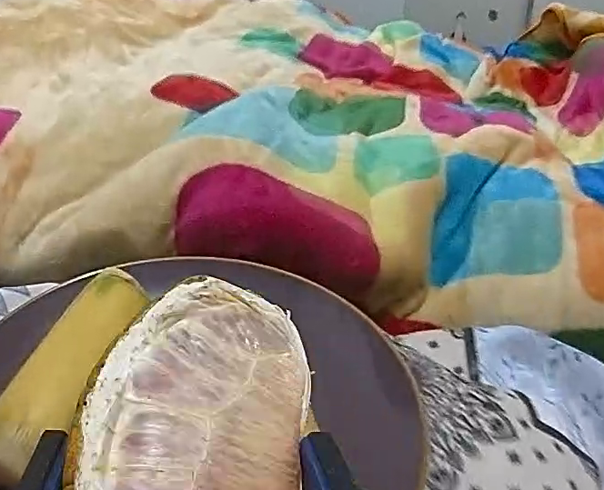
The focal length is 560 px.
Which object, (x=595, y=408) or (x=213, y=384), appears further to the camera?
(x=595, y=408)

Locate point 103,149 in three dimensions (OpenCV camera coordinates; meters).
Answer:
(-0.173, -0.088, 0.474)

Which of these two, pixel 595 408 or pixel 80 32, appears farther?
pixel 80 32

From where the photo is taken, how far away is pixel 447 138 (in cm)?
51.8

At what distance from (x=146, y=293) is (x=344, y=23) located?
896 millimetres

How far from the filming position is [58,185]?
17.76 inches

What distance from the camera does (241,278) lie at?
0.895 ft

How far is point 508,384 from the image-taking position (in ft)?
1.040

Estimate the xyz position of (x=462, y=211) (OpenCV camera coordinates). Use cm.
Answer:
(13.6, -3.0, 46.1)

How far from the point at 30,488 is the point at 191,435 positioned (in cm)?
3.2

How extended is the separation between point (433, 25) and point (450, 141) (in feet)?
3.779

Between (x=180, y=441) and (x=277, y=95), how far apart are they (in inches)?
18.88

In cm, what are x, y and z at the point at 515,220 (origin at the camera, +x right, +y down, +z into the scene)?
(18.2, -2.4, 45.5)

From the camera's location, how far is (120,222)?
0.405 meters

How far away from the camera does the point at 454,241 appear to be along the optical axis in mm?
452

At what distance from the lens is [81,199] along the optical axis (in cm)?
44.4

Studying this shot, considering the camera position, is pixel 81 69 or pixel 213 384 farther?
pixel 81 69

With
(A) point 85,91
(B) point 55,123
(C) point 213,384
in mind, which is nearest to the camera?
(C) point 213,384

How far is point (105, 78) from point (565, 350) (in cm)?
51.4

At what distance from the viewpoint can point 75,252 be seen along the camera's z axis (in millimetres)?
410

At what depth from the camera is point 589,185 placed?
508mm

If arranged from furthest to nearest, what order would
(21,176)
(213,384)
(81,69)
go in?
(81,69), (21,176), (213,384)

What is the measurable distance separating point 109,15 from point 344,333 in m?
0.672
